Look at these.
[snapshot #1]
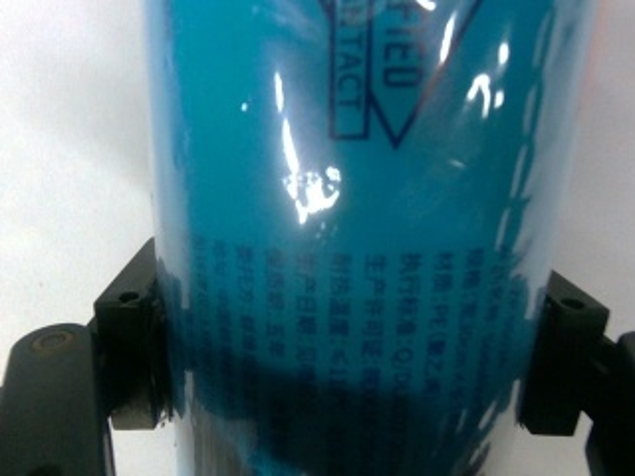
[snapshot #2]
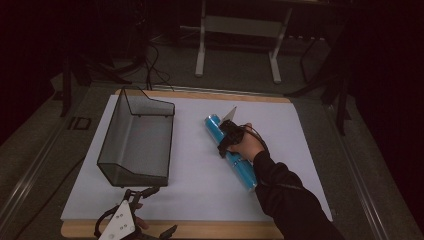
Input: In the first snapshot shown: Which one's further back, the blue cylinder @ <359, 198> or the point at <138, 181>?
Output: the point at <138, 181>
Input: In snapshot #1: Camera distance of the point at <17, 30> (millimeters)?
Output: 97 millimeters
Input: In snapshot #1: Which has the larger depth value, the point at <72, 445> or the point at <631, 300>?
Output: the point at <631, 300>
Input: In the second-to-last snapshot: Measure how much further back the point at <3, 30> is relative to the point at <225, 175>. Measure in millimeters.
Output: 46 millimeters
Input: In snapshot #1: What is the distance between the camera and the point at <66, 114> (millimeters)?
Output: 102 millimeters
